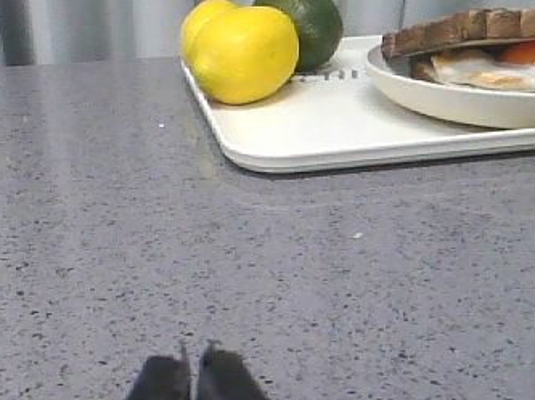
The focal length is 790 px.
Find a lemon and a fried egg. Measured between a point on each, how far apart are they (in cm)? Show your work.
Lemon: pixel (245, 48), depth ≈ 51.2 cm
Fried egg: pixel (534, 65), depth ≈ 48.7 cm
Offset in the image plane ≈ 17.6 cm
Depth offset = 51.2 − 48.7 = 2.5 cm
Total distance = √(offset in the image plane² + depth offset²) = √(17.6² + 2.5²) = 17.8 cm
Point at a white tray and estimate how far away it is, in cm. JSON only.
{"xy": [326, 119], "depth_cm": 50.4}
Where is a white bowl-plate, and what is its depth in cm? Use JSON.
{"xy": [452, 103], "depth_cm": 45.0}
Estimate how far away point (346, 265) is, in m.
0.32
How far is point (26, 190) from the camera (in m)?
0.42
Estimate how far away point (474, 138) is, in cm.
42.2
